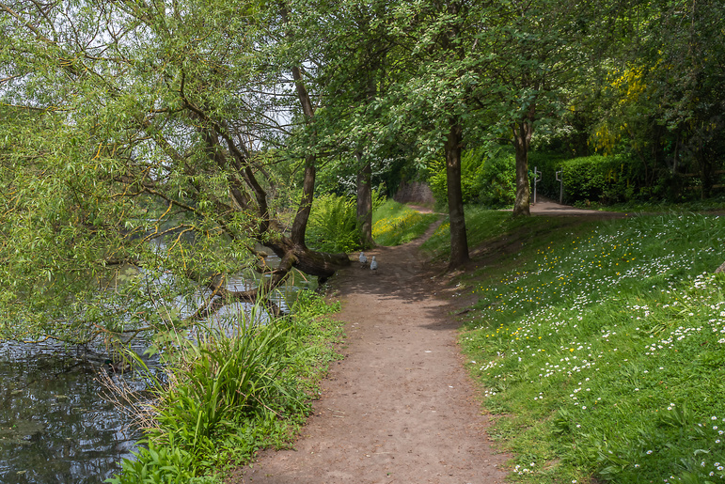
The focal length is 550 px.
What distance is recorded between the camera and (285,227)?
15232 millimetres

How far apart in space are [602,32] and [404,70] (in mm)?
4746

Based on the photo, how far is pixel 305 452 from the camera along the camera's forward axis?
542cm

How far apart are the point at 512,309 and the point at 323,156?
6324 millimetres

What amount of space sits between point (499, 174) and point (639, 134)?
6950 mm

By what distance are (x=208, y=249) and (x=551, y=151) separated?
23.7m

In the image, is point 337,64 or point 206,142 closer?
point 206,142

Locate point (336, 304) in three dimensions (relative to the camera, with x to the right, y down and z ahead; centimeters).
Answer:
(-59, 139, 1201)

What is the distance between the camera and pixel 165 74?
8582mm

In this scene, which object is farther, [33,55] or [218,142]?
[218,142]

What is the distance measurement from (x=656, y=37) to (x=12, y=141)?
36.5 feet

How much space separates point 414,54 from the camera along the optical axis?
13.0 meters

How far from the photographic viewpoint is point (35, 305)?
783 cm

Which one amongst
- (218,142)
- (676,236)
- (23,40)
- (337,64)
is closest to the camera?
(23,40)

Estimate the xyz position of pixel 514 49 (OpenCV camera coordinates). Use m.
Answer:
(3.02, -3.83, 11.22)

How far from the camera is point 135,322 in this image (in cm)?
794

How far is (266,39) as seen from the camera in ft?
42.1

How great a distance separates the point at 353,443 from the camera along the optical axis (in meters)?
5.61

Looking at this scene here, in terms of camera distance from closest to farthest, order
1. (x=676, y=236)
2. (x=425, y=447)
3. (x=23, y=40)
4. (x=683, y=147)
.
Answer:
(x=425, y=447), (x=23, y=40), (x=676, y=236), (x=683, y=147)

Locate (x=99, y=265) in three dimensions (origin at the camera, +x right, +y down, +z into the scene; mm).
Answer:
(-3828, 342, 7843)

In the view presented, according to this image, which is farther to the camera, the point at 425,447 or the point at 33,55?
the point at 33,55

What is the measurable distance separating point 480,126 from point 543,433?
7.93 metres

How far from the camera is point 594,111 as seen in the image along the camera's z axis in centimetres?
1922
